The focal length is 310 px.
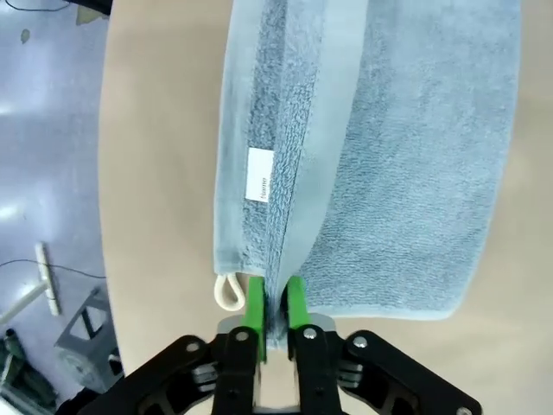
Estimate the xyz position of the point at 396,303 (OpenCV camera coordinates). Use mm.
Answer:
(81, 61, 194)

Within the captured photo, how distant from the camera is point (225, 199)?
19.1cm

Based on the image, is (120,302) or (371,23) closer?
(371,23)

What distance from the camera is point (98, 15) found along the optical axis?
0.96 metres

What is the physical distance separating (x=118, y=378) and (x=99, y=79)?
132.2 cm

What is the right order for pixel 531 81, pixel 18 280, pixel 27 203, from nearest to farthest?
pixel 531 81 → pixel 27 203 → pixel 18 280

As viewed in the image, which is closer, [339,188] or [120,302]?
[339,188]

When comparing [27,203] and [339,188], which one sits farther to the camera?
[27,203]

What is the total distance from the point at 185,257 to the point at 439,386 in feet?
0.58

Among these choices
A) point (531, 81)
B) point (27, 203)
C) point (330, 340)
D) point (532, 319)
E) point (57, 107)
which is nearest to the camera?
point (330, 340)

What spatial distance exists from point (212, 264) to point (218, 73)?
124 mm

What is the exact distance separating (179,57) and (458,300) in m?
0.25

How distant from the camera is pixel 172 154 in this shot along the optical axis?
0.613 ft

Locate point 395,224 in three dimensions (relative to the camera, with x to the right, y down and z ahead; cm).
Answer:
(7.0, 0.7, 17.6)

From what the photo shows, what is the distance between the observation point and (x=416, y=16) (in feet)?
0.45

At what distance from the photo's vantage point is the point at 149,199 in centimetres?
19.9

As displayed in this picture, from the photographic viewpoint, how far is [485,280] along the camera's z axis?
18.6cm

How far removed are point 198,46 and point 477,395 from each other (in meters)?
0.38

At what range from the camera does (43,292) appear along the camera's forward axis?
60.55 inches

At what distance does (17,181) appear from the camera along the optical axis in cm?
129.4

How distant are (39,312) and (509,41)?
243.7 centimetres

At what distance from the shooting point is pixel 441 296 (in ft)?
0.63

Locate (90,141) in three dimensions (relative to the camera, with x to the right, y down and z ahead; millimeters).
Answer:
(-796, -306, 1159)
